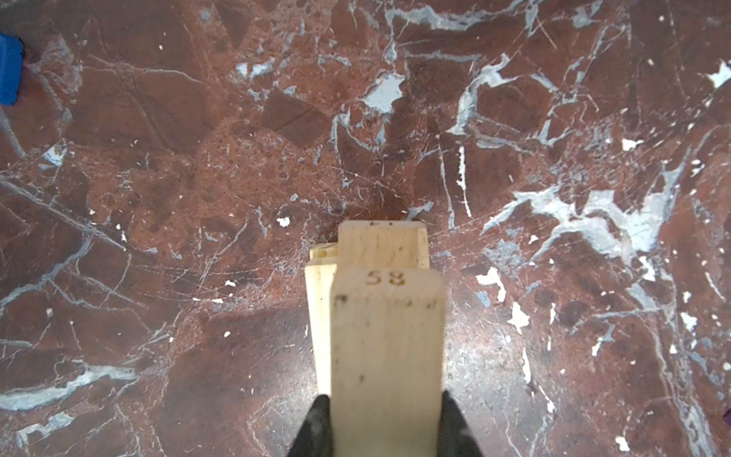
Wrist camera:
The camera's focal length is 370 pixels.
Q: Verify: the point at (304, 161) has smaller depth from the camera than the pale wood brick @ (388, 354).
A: No.
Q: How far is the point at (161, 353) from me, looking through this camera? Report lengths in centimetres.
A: 20.7 centimetres.
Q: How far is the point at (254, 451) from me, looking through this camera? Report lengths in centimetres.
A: 21.1 centimetres.
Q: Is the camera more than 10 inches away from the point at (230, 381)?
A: No.
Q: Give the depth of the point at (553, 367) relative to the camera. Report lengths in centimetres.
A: 18.9 centimetres.
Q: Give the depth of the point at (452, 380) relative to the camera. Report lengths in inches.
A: 7.7 inches.
